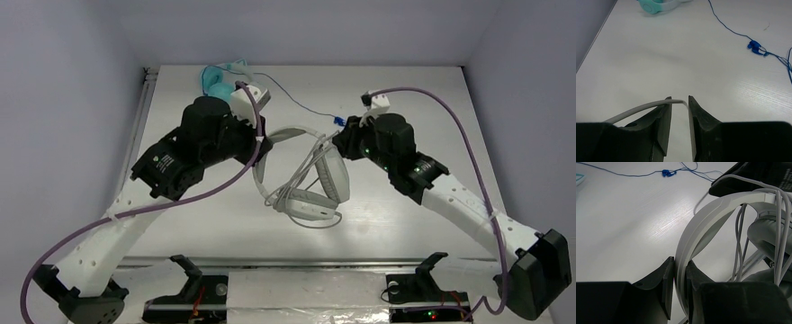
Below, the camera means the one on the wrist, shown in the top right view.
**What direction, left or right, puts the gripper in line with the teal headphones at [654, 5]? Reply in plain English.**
left

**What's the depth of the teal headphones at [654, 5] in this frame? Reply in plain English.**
Somewhere near 46.2 centimeters.

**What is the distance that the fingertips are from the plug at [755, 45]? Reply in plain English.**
Around 30.0 centimeters, I'd say.

